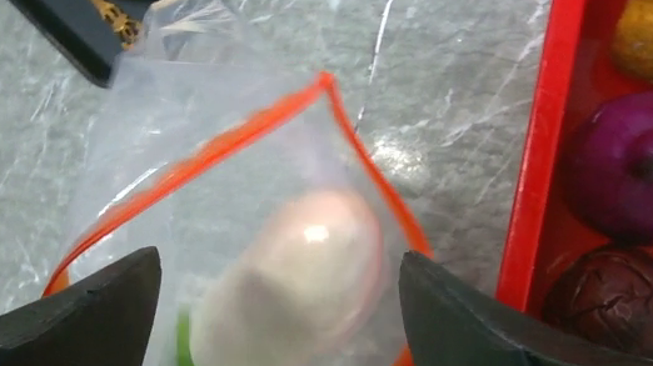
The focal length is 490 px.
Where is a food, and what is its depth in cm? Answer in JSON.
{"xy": [622, 165], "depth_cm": 22.7}
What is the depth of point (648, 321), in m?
0.216
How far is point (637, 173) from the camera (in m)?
0.223
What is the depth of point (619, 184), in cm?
22.9
